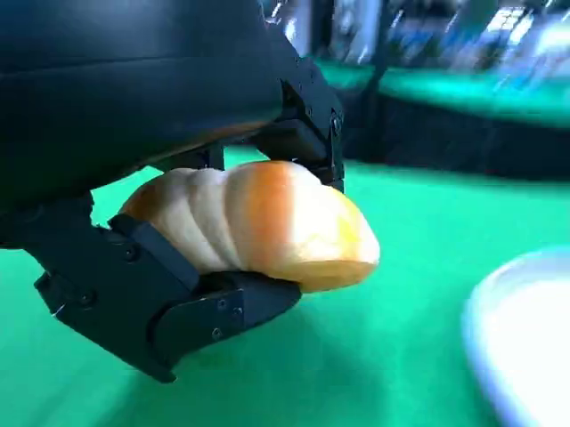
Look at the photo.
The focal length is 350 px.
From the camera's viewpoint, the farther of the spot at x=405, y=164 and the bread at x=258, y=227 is the spot at x=405, y=164.
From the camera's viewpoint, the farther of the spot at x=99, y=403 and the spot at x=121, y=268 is the spot at x=99, y=403.
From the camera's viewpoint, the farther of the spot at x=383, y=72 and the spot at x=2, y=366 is the spot at x=383, y=72.
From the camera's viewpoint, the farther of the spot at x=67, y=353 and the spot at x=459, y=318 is the spot at x=459, y=318.
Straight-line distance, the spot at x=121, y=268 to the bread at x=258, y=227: 0.04 m.
